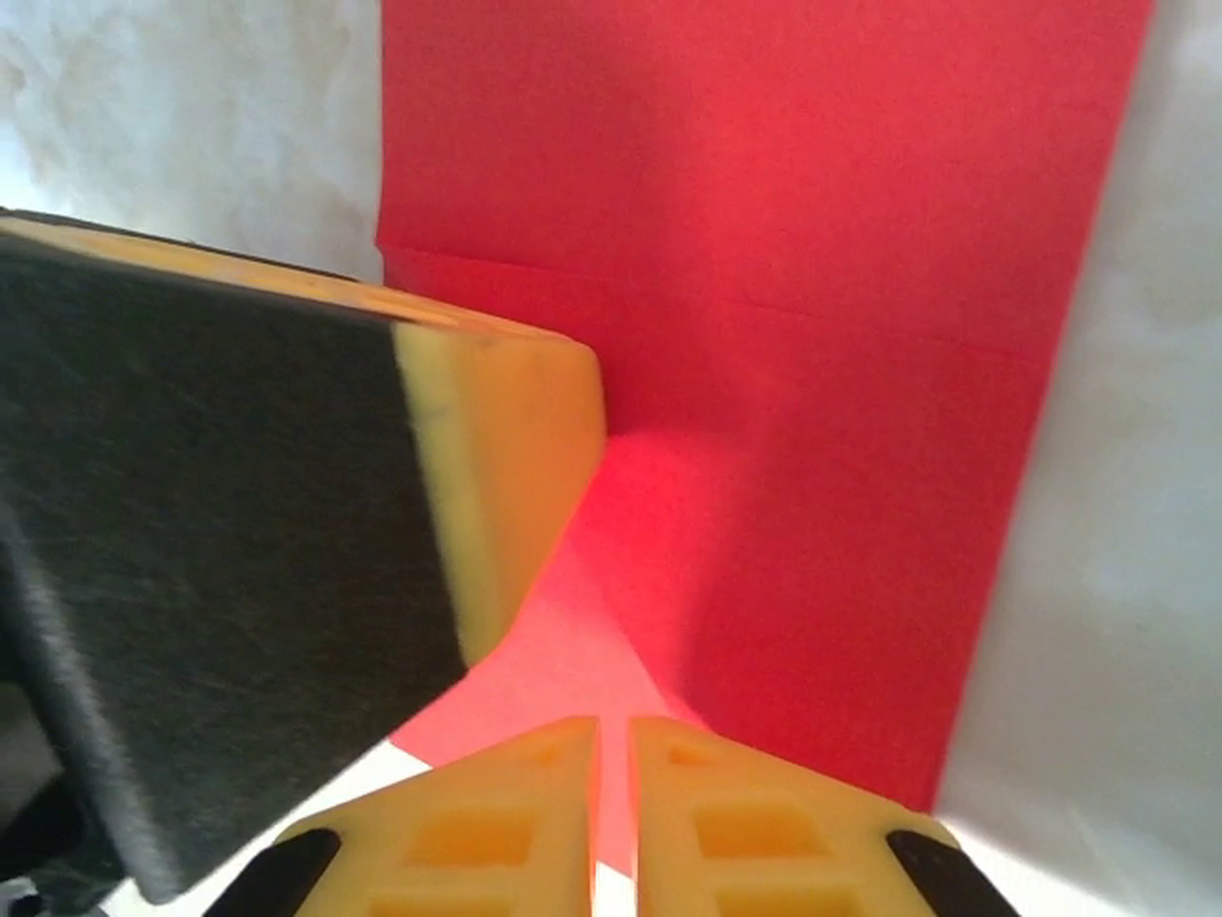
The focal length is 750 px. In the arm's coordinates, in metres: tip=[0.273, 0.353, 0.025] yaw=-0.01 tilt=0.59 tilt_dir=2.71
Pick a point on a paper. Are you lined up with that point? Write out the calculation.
Paper: at (860, 287)
Going straight down, the gripper lands at: (674, 694)
Gap right in the picture ≈ 0.022 m
Gap up in the picture ≈ 0.055 m
Picture right, in the arm's axes = (cos(yaw), sin(yaw)) = (cos(-0.01), sin(-0.01)) = (1.000, -0.010)
Picture up, in the arm's axes = (-sin(yaw), cos(yaw)) = (0.010, 1.000)
Move = gap right × picture right + gap up × picture up = 0.022 × (1.000, -0.010) + 0.055 × (0.010, 1.000) = (0.023, 0.055) m
Goal = tip + move = (0.273, 0.353) + (0.023, 0.055) = (0.296, 0.408) m
Length of the move = √(0.023² + 0.055²) = 0.060 m
Lined up (within 0.02 m)? 0.060 ≥ 0.02, so no
